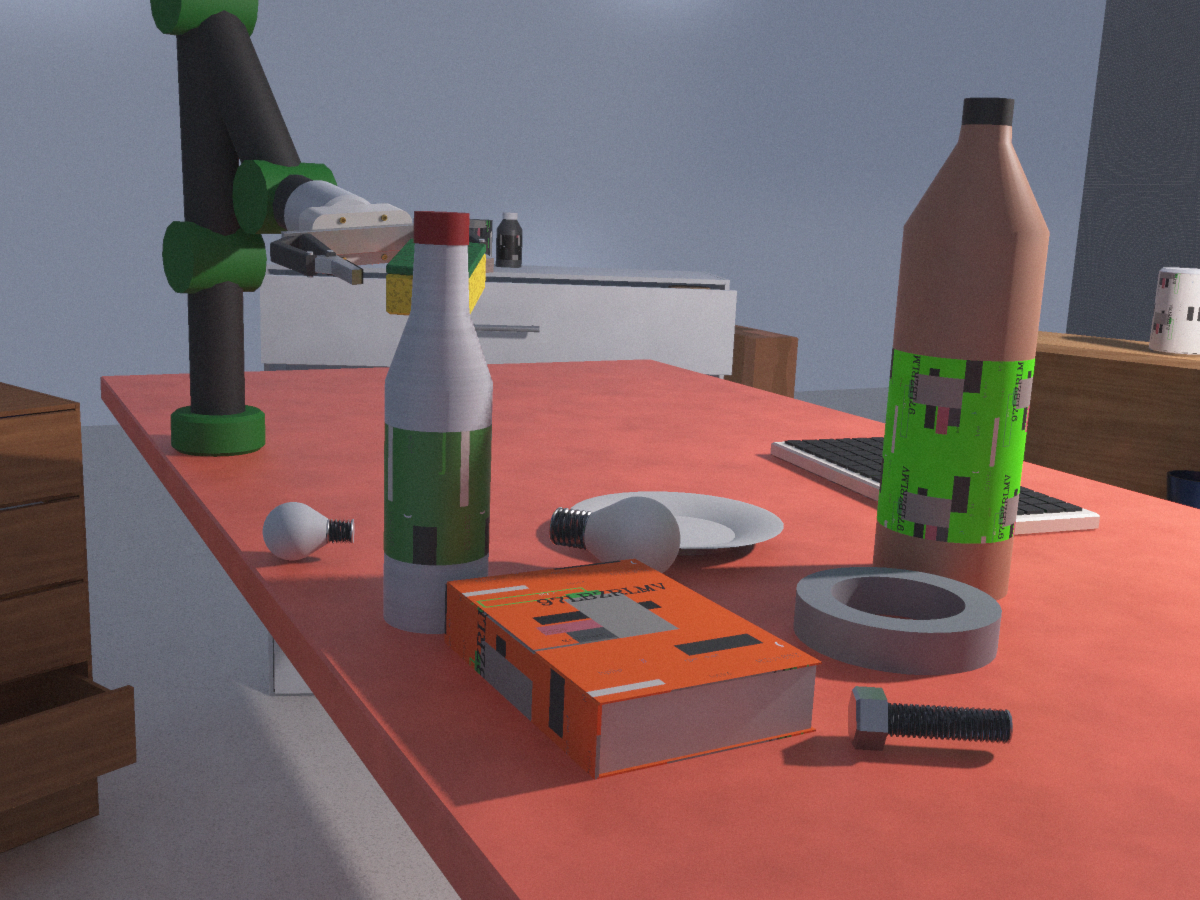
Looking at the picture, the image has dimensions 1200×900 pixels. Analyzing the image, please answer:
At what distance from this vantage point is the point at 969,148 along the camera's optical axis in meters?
0.74

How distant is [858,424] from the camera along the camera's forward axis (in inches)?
54.31

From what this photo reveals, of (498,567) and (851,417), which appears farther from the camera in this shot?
(851,417)

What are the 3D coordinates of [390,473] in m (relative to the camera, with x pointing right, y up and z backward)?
(-0.116, -0.013, -0.672)

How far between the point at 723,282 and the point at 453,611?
1.75 meters

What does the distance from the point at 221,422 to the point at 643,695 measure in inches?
26.40

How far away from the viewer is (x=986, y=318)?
2.402ft

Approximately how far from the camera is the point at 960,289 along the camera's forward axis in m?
0.73

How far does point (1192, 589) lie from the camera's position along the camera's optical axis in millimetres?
821

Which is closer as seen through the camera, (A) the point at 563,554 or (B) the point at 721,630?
(B) the point at 721,630

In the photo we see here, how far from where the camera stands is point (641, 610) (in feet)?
2.06

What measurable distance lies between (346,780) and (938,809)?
1711 mm

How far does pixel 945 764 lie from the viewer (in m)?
0.55

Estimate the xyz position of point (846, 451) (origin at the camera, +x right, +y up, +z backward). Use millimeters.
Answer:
(231, -1, -1142)

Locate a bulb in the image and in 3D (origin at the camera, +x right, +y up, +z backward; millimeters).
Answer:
[302,531], at (-191, -52, -783)

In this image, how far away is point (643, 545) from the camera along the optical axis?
29.92 inches

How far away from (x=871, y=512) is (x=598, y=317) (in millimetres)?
1253

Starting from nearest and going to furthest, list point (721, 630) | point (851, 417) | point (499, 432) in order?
1. point (721, 630)
2. point (499, 432)
3. point (851, 417)
